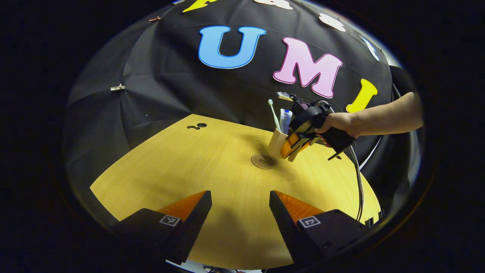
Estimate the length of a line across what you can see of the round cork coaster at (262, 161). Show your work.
Actual size ≈ 8.8 cm
Endpoints: (251, 157), (273, 165)
Apparent size = √((273 - 251)² + (165 - 157)²) = 23 px
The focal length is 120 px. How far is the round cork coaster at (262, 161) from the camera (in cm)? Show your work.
Depth = focal length · actual size / apparent size = 120 · 8.8 / 23 = 45.9 cm
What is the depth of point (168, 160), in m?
0.33
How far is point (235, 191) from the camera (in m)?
0.29
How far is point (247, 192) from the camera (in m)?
0.30
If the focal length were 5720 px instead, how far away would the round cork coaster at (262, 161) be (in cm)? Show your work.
Depth = focal length · actual size / apparent size = 5720 · 8.8 / 23 = 2188.5 cm
